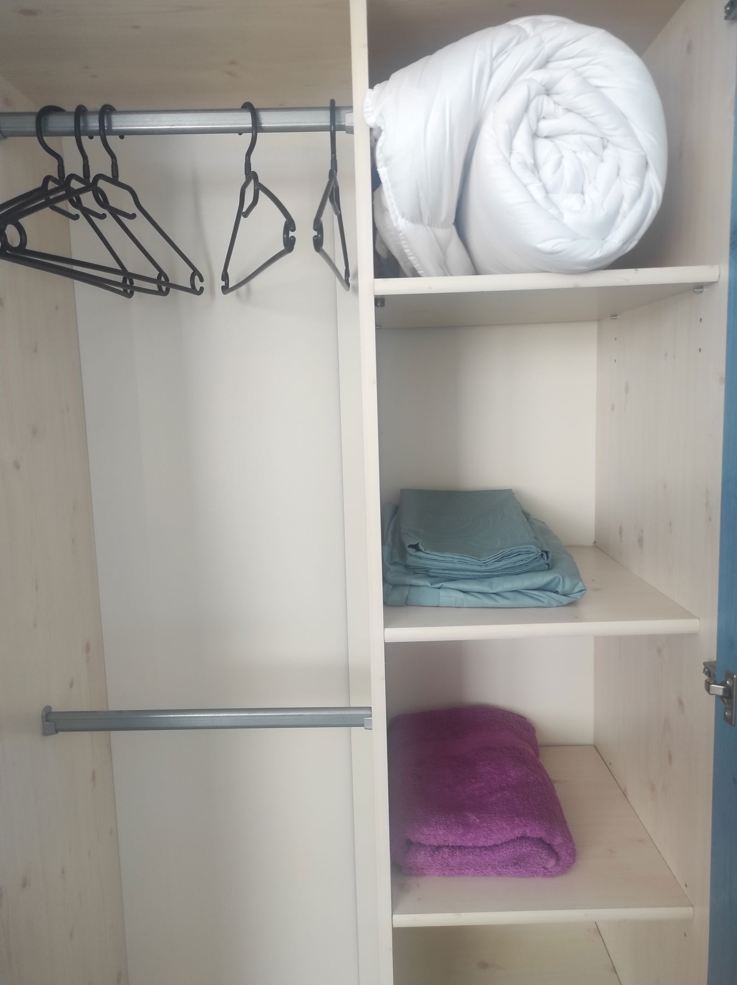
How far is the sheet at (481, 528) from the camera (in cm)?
113.3
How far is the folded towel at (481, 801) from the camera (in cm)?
120.6
